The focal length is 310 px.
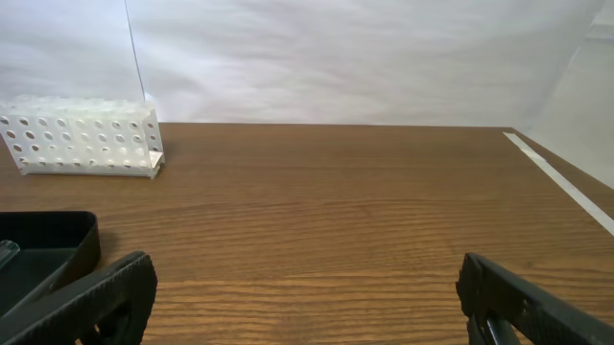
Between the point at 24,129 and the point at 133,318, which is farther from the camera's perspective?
the point at 24,129

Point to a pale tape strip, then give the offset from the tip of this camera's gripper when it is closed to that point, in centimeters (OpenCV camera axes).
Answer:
[561, 182], offset (41.9, -1.8, 41.3)

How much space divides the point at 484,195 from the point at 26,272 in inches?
21.90

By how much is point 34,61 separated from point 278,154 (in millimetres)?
438

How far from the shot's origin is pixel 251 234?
359 mm

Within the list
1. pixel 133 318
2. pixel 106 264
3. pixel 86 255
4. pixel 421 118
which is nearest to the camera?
pixel 133 318

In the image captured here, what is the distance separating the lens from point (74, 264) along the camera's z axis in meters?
0.257

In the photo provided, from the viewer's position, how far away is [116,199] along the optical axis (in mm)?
394

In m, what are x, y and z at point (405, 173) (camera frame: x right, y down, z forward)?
(0.156, -0.003, 0.498)

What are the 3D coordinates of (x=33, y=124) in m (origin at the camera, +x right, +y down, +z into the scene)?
(-0.347, -0.066, 0.393)

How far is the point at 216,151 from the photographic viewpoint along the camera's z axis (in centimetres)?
51.5

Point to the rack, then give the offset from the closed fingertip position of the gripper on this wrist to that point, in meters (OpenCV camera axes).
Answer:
(82, 136), offset (-0.296, -0.081, 0.310)

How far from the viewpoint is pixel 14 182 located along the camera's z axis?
1.337 feet

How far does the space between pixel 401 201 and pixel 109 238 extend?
359 millimetres

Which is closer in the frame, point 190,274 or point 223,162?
point 190,274

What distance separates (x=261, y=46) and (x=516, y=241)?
48.7cm

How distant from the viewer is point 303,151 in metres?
0.536

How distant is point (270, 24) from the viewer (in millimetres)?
532

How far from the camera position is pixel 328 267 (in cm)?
32.4
